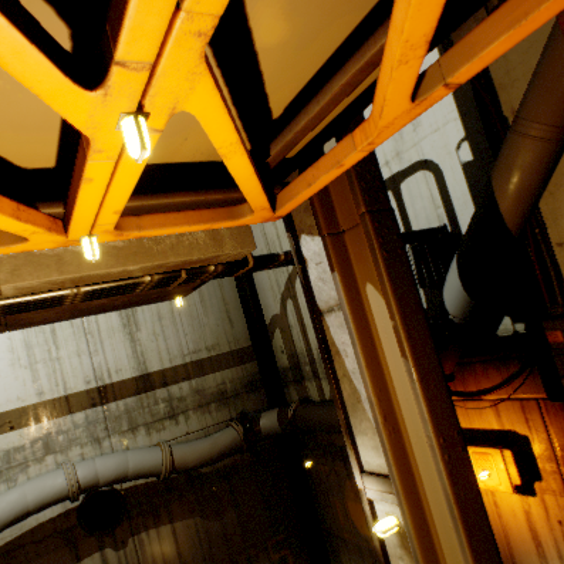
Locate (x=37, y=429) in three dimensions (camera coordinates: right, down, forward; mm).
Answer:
(-4313, 2617, 7611)

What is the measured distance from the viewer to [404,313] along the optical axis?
9.53 feet

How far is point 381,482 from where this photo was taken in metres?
3.53

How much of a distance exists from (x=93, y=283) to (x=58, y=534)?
628cm

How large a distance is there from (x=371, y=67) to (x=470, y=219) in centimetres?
359

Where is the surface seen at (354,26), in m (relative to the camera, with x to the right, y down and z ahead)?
(0.28, -1.01, 1.89)

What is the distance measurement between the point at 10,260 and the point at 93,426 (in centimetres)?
608

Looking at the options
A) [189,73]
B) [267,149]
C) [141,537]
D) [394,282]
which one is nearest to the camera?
[189,73]

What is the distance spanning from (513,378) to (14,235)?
525cm

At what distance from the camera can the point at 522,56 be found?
4824 millimetres

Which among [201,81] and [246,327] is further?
[246,327]

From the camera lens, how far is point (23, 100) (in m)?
1.69

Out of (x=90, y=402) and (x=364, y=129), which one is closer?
(x=364, y=129)

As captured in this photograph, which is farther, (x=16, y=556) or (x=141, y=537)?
(x=141, y=537)

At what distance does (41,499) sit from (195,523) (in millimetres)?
3225

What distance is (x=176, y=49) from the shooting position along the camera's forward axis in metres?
1.14

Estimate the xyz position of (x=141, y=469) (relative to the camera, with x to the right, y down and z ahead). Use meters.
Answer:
(-2.33, 3.11, 7.20)

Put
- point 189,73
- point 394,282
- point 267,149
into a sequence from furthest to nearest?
1. point 394,282
2. point 267,149
3. point 189,73

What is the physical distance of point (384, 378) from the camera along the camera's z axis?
3255 mm

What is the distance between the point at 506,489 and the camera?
5436 mm

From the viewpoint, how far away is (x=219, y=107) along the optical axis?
1.46 m

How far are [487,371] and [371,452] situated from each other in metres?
2.69

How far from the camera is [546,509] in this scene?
208 inches
